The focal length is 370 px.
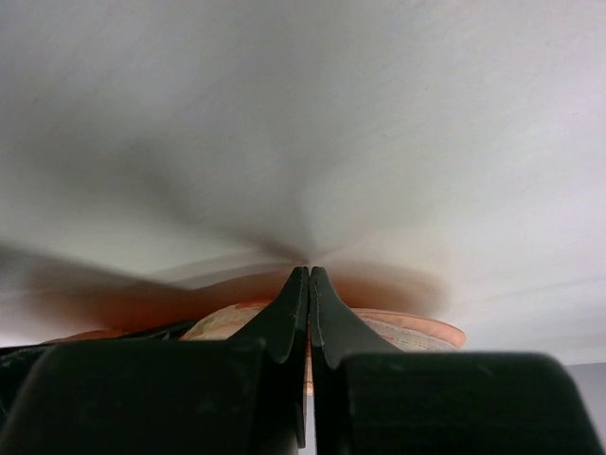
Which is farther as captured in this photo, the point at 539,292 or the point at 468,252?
the point at 539,292

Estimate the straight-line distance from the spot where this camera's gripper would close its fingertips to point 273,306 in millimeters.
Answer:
50

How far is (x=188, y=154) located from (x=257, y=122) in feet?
0.070

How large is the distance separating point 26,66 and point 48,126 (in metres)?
0.017

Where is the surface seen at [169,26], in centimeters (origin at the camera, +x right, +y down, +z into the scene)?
(-2.3, -3.4, 6.2)

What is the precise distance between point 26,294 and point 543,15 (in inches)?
9.35

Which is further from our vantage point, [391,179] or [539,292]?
[539,292]

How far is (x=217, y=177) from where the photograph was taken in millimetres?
102

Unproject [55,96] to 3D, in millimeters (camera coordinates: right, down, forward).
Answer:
(-52, -27, 75)

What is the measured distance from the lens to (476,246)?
147mm

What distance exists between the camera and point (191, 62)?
69 mm

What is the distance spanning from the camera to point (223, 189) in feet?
0.350

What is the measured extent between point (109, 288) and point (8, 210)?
77 mm

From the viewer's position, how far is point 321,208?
117mm

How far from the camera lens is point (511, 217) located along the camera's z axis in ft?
0.412

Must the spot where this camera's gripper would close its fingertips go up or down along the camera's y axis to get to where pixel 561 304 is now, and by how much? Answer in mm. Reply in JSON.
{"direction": "down", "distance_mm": 29}

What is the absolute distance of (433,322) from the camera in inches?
6.72

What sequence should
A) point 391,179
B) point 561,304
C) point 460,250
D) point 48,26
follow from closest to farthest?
point 48,26 → point 391,179 → point 460,250 → point 561,304

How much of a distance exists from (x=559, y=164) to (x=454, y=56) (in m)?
0.053

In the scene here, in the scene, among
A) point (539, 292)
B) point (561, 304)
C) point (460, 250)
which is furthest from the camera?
point (561, 304)

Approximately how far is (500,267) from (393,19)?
0.460 feet

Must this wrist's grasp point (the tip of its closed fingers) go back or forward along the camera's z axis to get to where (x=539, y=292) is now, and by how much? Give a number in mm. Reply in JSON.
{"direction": "forward", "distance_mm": 56}

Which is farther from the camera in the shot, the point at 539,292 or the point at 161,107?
the point at 539,292

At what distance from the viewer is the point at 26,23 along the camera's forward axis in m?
0.062

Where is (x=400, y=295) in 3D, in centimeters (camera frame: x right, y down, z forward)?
(5.1, 3.7, 20.3)

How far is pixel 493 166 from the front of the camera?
10.0 cm

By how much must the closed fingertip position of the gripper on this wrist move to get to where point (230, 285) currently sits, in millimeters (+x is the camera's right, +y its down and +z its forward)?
(-39, 9, 33)
